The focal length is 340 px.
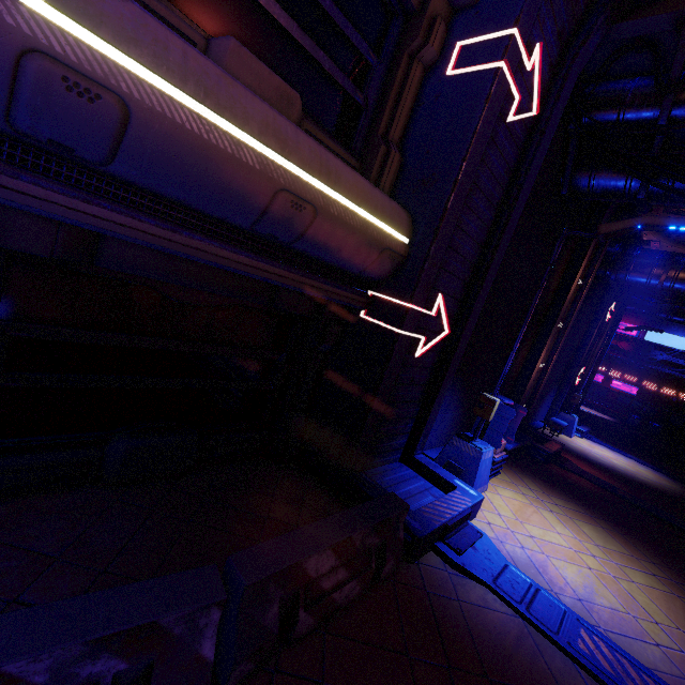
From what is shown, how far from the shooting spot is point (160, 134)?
2648mm

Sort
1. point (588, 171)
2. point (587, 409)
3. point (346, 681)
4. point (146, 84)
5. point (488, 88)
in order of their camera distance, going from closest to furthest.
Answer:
point (146, 84) < point (346, 681) < point (488, 88) < point (588, 171) < point (587, 409)

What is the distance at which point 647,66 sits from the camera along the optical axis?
6648 millimetres

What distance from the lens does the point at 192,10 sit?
3480mm

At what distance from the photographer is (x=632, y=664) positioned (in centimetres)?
425

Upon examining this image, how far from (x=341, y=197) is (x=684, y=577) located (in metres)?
10.1

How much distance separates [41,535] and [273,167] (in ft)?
14.0

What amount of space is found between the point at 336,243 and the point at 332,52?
2.68m

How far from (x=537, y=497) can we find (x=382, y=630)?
21.5ft

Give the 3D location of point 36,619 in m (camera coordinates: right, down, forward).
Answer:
(-1.77, 1.60, 1.99)

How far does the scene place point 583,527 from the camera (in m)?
7.70

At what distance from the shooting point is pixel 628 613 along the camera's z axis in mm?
5293

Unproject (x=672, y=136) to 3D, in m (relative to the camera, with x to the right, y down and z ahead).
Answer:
(6.66, -4.15, 6.91)

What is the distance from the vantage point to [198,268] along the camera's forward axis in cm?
429

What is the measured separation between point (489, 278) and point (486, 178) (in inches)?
72.4

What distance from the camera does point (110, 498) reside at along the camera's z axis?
407 cm

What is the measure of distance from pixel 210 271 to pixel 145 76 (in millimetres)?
2177

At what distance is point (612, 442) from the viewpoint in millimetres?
19688

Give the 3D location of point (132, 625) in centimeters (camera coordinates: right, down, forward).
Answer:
(-130, 175, 212)

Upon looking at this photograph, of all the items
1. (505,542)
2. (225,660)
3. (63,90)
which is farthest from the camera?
(505,542)

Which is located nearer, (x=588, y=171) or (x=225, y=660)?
(x=225, y=660)

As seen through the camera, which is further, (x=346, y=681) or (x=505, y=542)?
(x=505, y=542)

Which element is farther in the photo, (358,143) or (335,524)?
(358,143)
